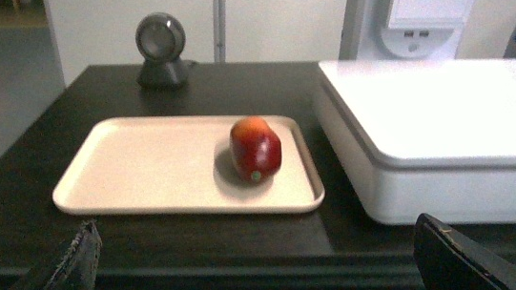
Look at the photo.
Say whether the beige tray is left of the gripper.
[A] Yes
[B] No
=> [A]
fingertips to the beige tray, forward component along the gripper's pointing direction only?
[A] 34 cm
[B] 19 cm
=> [A]
